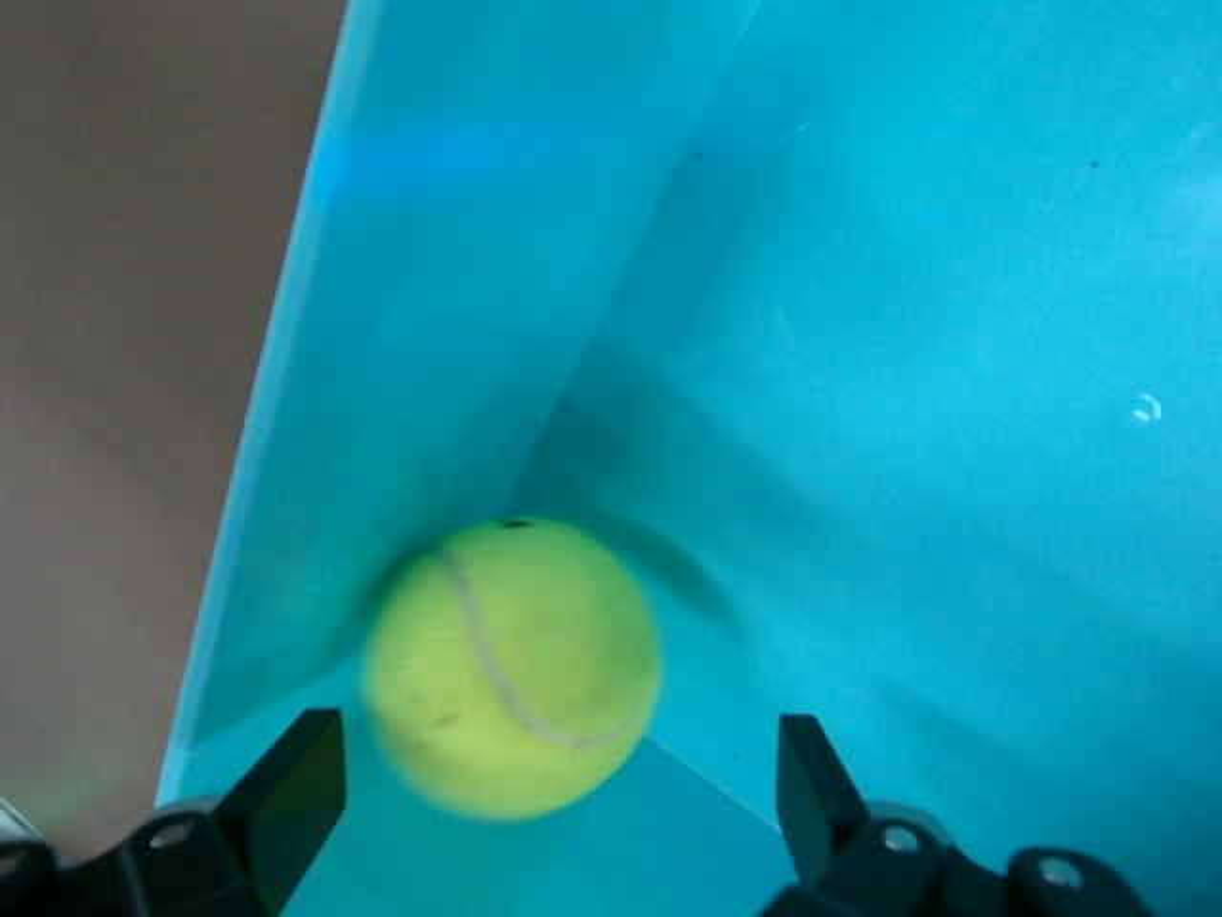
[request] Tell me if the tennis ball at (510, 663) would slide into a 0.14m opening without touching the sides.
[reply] yes
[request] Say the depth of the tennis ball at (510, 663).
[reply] 147mm
